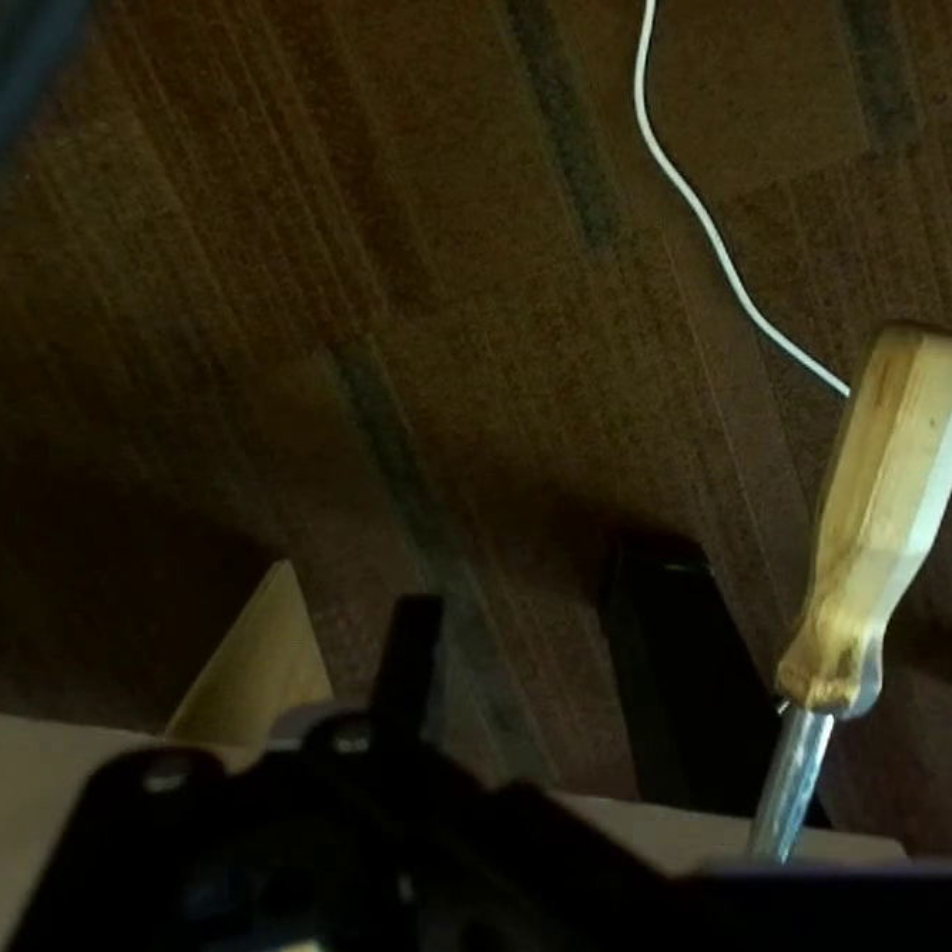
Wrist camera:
For the wooden handle, the width is 33 mm.
The real-world length of the wooden handle comes to approximately 121 mm.
